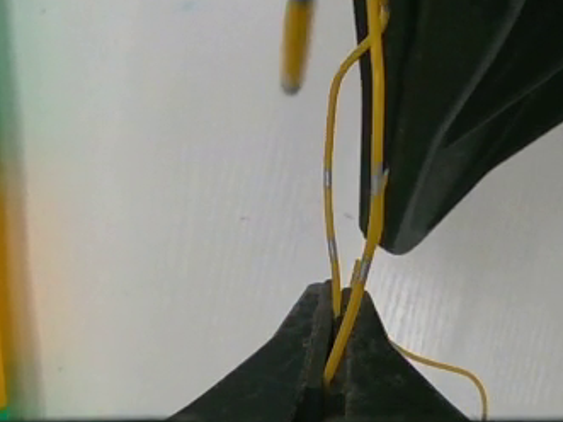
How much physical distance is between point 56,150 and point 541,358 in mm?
256

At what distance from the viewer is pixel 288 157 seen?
31.2 cm

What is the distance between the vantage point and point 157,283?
13.41 inches

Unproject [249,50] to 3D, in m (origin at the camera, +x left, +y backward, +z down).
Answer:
(0.014, -0.314, -0.074)

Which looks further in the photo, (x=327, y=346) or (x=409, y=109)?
(x=409, y=109)

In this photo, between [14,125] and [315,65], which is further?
[14,125]

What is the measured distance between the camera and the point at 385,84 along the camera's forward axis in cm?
12.9

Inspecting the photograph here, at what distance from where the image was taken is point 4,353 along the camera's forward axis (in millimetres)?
374

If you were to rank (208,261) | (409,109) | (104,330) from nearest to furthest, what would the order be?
(409,109)
(208,261)
(104,330)

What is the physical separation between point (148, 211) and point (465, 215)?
6.07 inches

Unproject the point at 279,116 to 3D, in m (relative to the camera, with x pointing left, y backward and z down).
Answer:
(0.000, -0.312, -0.044)

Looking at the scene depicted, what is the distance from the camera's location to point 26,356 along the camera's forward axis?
1.214 ft

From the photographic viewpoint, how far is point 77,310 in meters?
0.357

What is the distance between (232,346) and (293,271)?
0.164ft

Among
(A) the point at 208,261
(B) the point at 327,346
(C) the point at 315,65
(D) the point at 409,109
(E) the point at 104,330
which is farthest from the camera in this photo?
(E) the point at 104,330

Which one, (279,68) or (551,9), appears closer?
(551,9)

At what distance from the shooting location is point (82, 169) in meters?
0.348

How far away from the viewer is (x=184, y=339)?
0.338 meters

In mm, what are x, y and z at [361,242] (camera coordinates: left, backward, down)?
(-37, -304, 14)

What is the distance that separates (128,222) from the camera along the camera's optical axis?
342 mm

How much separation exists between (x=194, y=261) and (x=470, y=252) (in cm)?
13.3

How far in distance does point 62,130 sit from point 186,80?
0.237 ft

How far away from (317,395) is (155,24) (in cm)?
27.5
